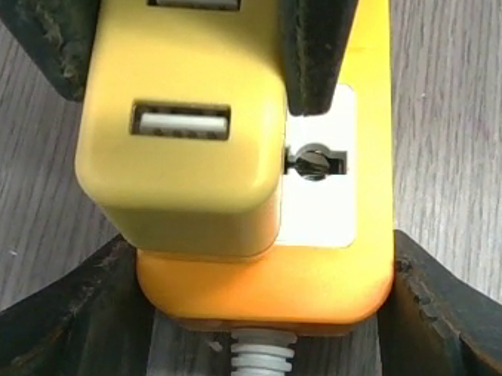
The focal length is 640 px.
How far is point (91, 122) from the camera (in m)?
0.080
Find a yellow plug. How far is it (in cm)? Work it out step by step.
Location: (184, 107)
Edges: (88, 86), (285, 100)
Size in pixels = sqrt((285 - 88)^2 + (100 - 86)^2) = 197 px
Physical size: about 2.5 cm
Depth = focal length * physical size / size in pixels = 640 * 2.5 / 197 = 8.1 cm
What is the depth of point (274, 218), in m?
0.096
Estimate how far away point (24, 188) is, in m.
0.157
